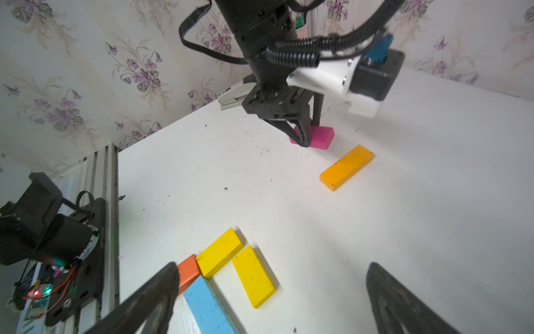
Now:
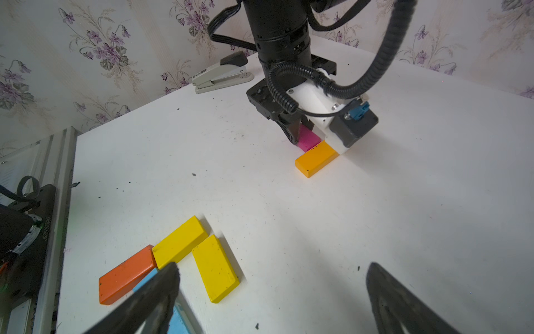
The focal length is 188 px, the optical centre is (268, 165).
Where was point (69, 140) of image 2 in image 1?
[111, 156]
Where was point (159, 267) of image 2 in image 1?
[204, 275]
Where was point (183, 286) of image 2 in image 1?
[225, 292]
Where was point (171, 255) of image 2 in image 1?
[213, 264]
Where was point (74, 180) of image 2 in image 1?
[120, 194]
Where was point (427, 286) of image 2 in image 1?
[455, 298]
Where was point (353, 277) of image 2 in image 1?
hidden
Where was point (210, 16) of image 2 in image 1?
[231, 36]
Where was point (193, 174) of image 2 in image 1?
[226, 188]
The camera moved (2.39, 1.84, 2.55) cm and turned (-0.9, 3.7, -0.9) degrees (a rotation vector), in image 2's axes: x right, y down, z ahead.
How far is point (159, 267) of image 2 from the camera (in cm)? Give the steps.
Match in image 1: (204, 275)
Lens distortion: small, but non-square pixels can throw off triangulation
Depth ≈ 21.5 cm
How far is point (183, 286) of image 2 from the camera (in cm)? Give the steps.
Match in image 1: (225, 292)
Lens distortion: small, but non-square pixels can throw off triangulation
Depth ≈ 21.1 cm
